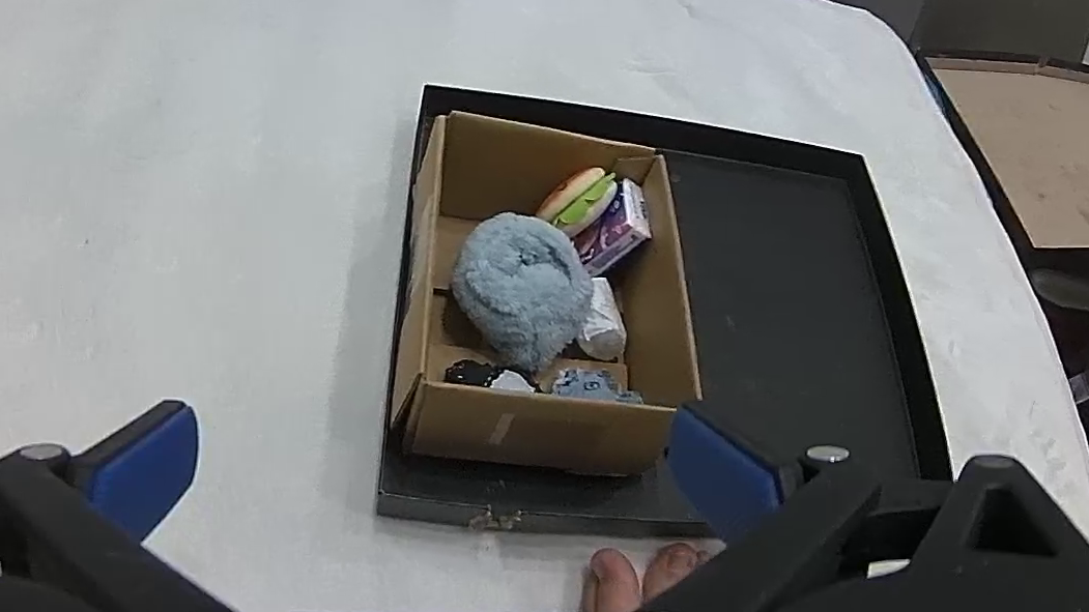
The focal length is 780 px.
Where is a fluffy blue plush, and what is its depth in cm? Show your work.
Pixel: (522, 285)
Edges: (474, 230), (571, 341)
Span in the image = √((571 − 474)² + (341 − 230)²) = 147 px
Physical span ≈ 8.8 cm
Distance = focal length × physical span / span in the image = 780 × 8.8 / 147 = 46.7 cm
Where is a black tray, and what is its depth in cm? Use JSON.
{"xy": [804, 322], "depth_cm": 54.3}
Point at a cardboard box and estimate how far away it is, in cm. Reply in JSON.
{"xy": [482, 168], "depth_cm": 51.6}
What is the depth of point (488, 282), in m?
0.45
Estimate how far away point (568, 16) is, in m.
0.78
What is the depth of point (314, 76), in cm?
66.3
